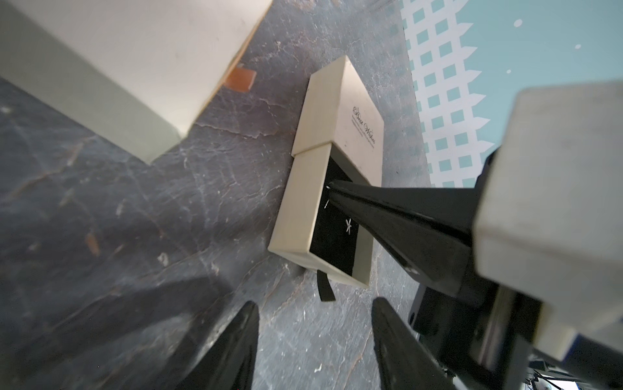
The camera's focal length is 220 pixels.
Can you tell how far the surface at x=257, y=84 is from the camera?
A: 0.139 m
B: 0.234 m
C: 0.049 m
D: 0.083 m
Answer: A: 0.139 m
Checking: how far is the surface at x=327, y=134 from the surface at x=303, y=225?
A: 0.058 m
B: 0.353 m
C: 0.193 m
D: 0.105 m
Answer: A: 0.058 m
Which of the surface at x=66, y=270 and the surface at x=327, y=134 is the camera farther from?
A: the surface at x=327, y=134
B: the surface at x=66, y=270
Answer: A: the surface at x=327, y=134
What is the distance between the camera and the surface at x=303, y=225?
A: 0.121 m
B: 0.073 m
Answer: A: 0.121 m
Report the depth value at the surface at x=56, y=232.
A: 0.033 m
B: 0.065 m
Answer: B: 0.065 m
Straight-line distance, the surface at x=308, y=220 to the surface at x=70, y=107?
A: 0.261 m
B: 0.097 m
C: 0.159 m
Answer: B: 0.097 m
